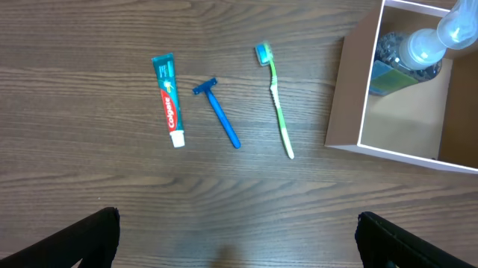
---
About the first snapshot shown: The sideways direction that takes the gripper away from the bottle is left.
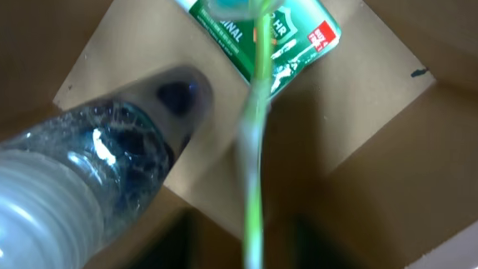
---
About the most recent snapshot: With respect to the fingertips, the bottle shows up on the left side of the frame.
